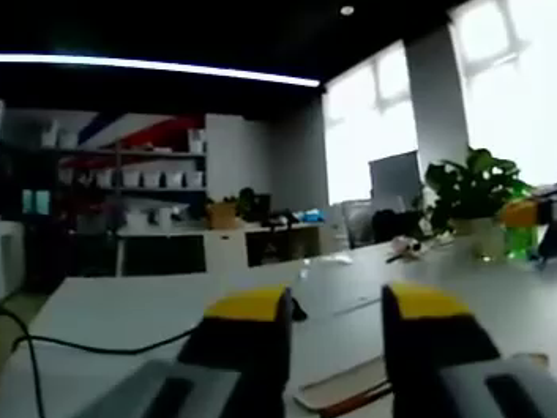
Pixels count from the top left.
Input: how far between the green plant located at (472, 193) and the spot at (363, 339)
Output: 68.0 cm.
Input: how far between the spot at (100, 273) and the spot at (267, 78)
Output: 340.0 cm.
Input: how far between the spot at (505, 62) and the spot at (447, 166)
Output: 200.5 cm.
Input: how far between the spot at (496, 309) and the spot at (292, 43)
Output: 392.0 cm.
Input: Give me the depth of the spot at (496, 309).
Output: 48.6 cm.
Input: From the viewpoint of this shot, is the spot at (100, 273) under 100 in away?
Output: No.
